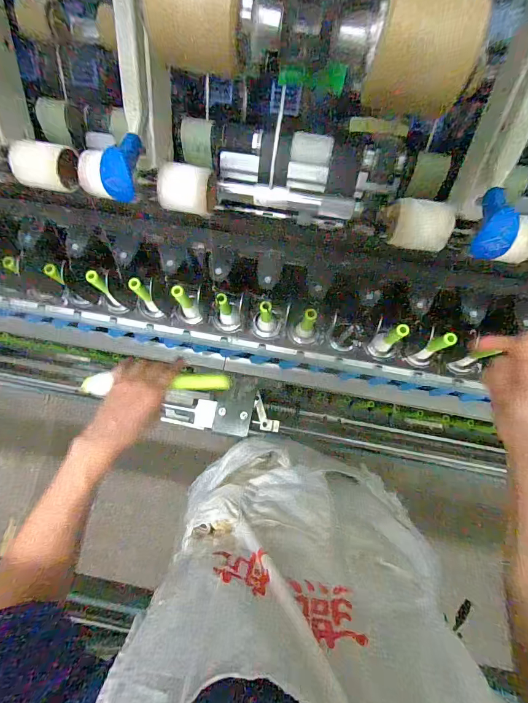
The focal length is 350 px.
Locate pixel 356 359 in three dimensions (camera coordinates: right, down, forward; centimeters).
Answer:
(16.5, 1.5, 61.7)

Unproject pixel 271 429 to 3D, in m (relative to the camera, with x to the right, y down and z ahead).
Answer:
(0.021, 0.212, 0.943)

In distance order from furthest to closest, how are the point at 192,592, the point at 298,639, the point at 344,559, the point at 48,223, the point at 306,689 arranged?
the point at 48,223 → the point at 344,559 → the point at 192,592 → the point at 298,639 → the point at 306,689

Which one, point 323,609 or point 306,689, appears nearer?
point 306,689

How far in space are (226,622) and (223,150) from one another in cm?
40.3

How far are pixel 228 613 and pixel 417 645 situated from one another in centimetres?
13.9

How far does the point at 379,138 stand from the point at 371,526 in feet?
1.358

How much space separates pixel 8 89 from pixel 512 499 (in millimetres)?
615

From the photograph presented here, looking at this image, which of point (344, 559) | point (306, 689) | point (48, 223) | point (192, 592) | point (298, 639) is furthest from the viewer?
point (48, 223)

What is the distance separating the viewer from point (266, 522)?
1.238 feet

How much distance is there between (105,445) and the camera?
1.352 ft

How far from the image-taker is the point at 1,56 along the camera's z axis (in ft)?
0.946

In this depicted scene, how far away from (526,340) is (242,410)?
26.32 inches

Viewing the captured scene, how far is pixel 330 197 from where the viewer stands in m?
0.357

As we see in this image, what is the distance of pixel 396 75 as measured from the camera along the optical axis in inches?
4.01

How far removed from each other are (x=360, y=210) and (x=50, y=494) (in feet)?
1.473

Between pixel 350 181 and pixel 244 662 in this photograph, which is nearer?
pixel 244 662

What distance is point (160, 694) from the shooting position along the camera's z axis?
0.196 metres

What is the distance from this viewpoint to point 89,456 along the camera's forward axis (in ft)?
1.317

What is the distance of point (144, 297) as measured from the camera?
1.826ft

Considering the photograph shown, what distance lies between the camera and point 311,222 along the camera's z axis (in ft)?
1.260

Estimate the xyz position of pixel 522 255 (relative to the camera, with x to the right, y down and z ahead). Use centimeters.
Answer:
(22.3, -8.3, 29.7)
